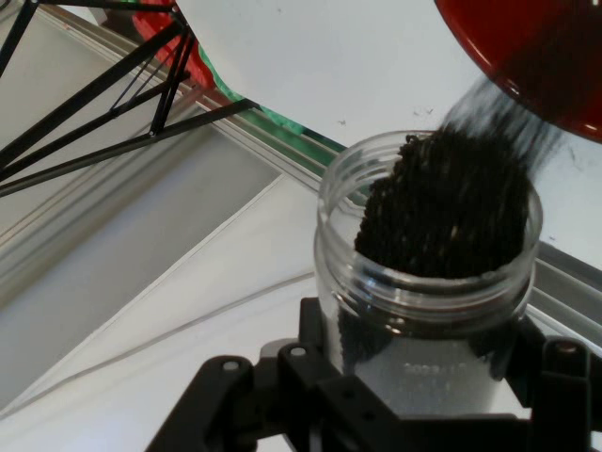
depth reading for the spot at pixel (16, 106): 60 in.
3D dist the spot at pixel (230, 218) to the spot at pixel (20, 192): 19 in.
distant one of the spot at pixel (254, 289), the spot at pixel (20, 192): The spot at pixel (20, 192).
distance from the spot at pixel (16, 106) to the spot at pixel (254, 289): 43 in.
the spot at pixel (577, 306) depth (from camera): 21 in.
